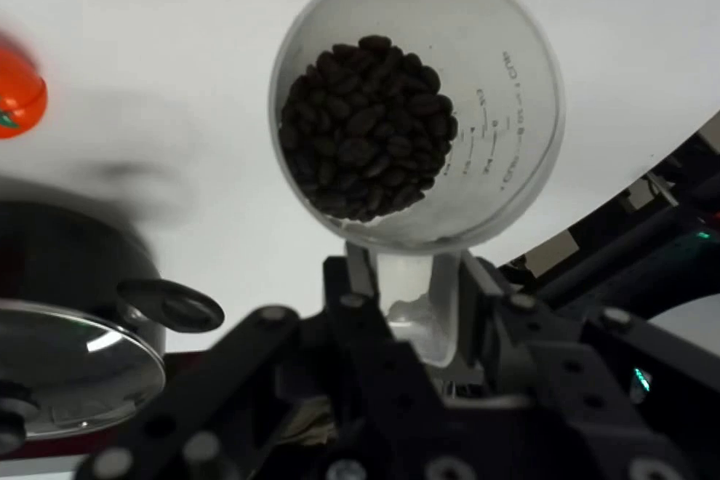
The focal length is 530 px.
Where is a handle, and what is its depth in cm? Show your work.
Pixel: (173, 304)
Endpoints: (117, 284), (222, 324)
Apparent size = √((222 − 117)² + (324 − 284)²) = 112 px
Physical size ≈ 8.0 cm
Depth = focal length × physical size ÷ apparent size = 530 × 8.0 ÷ 112 = 37.9 cm
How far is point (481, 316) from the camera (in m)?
0.139
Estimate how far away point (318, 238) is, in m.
0.504
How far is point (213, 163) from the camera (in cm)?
41.3
